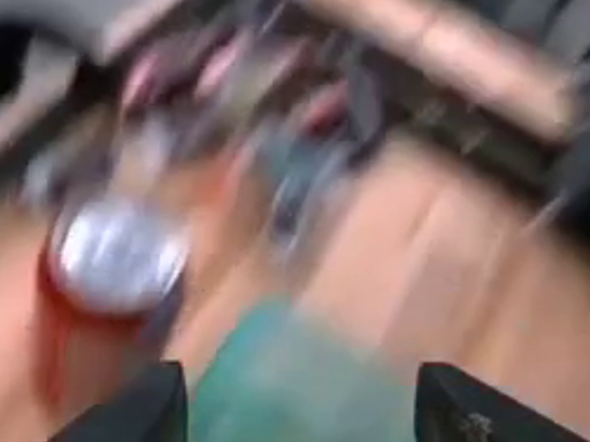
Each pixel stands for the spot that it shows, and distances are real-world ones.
1. Report the point-to-point distance between point column 306, row 365 and point column 114, row 208. Round it. Reply in plain English.
I get 0.18m.
2. At what distance from the camera does point column 114, row 208 appear? Round it. Reply in plain English.
The camera is 0.32m from point column 114, row 208.
3. Which object, point column 259, row 382 or point column 109, row 116, has more distance to the camera? Reply in plain English.
Point column 109, row 116 is deeper.
